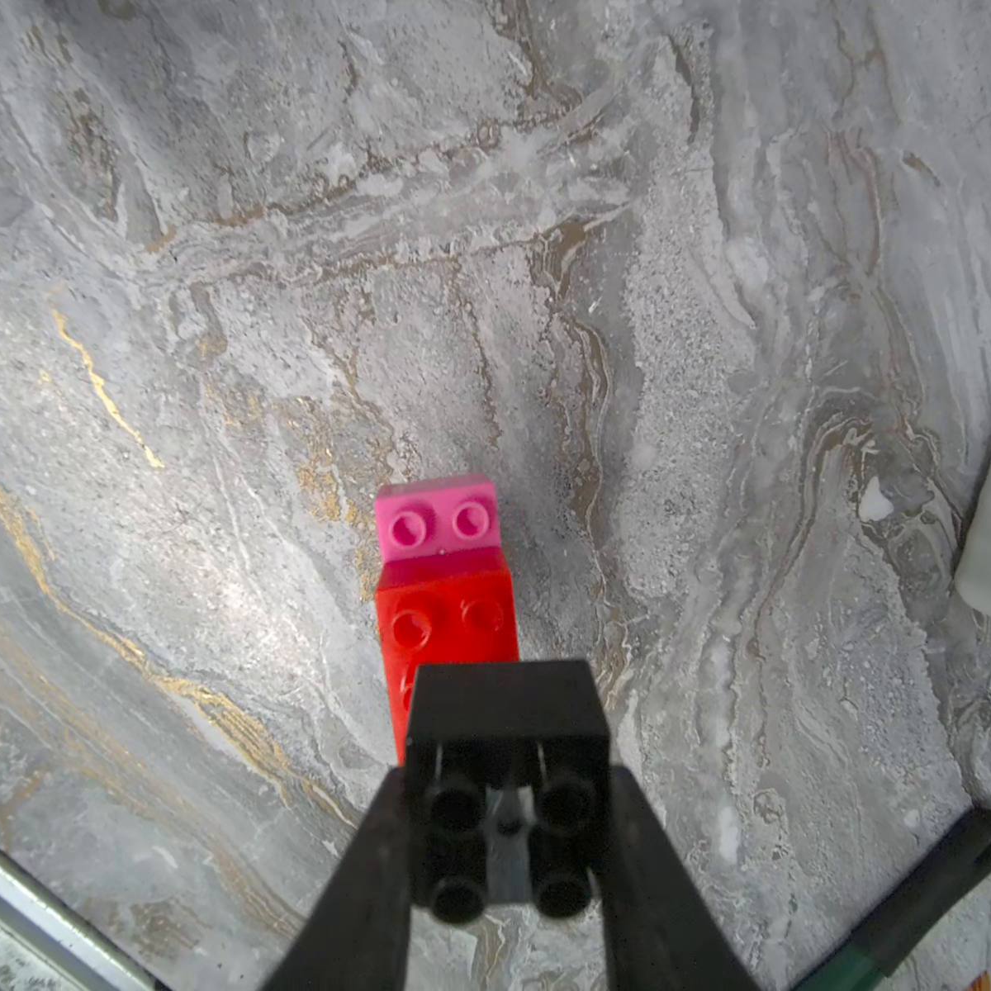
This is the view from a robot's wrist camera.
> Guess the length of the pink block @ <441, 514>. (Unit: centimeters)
3.1 centimetres end to end.
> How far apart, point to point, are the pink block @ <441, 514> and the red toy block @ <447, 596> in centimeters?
2.1 centimetres or so.
